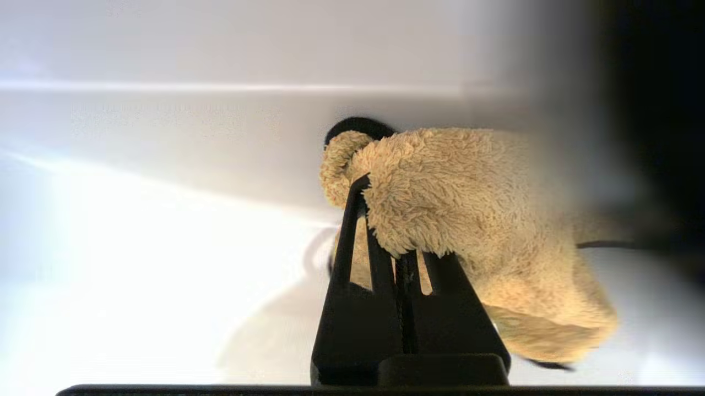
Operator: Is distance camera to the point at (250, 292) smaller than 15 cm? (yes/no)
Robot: no
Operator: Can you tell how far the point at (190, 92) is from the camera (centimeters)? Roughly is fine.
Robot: 20
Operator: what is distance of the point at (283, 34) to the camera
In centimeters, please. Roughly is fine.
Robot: 19
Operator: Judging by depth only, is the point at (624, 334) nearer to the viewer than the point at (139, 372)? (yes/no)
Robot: yes
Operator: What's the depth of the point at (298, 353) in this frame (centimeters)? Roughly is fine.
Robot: 24
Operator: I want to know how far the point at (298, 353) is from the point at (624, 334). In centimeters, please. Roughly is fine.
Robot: 20
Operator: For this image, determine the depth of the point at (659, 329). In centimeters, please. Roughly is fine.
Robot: 20
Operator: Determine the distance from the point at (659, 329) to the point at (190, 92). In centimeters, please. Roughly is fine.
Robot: 29
